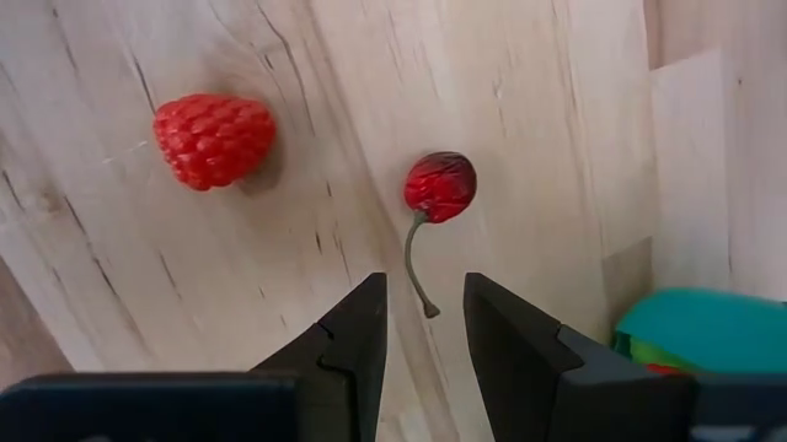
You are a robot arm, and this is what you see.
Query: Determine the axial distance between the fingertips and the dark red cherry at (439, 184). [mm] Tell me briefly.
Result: The dark red cherry at (439, 184) is 19 mm ahead.
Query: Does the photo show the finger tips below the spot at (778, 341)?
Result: No.
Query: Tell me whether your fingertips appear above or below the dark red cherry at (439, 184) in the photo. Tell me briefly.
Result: The fingertips appear below the dark red cherry at (439, 184) in the photo.
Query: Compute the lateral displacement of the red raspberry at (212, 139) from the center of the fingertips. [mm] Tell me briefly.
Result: 52 mm left or so.
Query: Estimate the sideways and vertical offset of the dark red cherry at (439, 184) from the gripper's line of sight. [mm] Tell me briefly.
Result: 3 mm right and 26 mm up, then it's aligned.
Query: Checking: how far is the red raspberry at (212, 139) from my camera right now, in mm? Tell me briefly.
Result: Looks like 90 mm.
